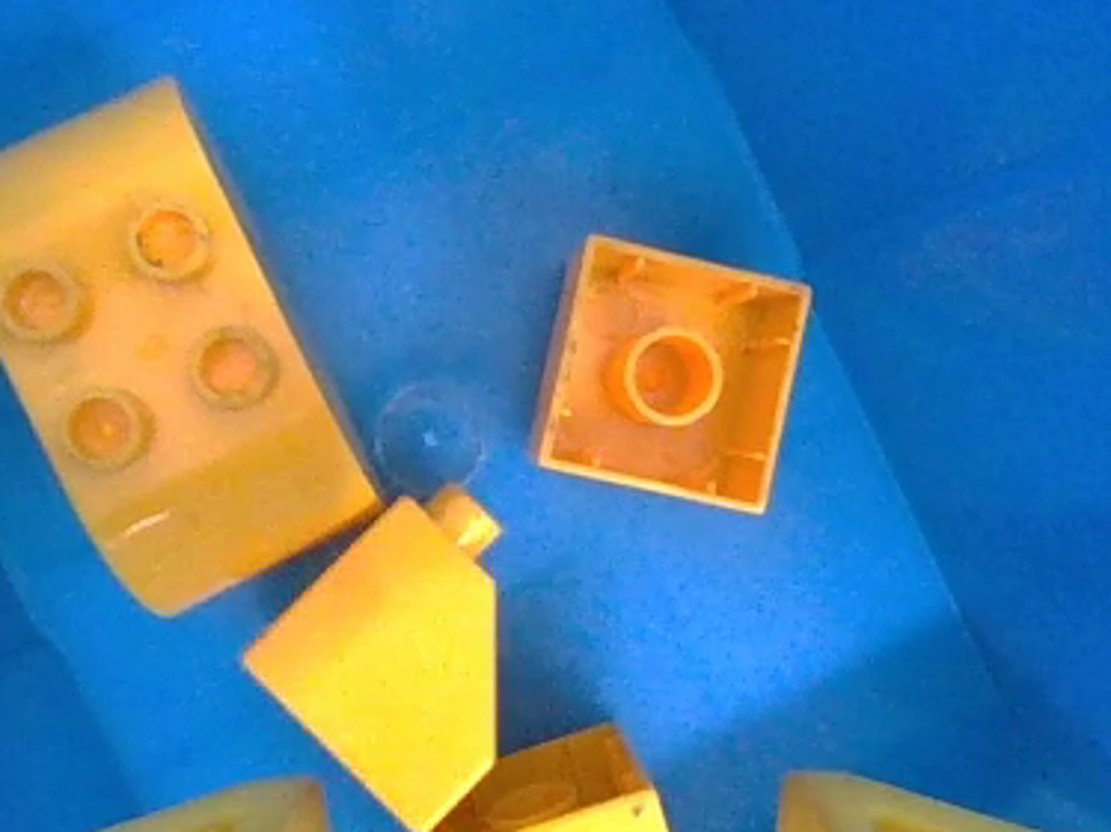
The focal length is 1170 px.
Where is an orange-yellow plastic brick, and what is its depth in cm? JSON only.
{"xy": [197, 444], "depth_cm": 13.5}
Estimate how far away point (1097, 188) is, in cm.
11.0
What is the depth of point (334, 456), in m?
0.14
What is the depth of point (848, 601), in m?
0.18
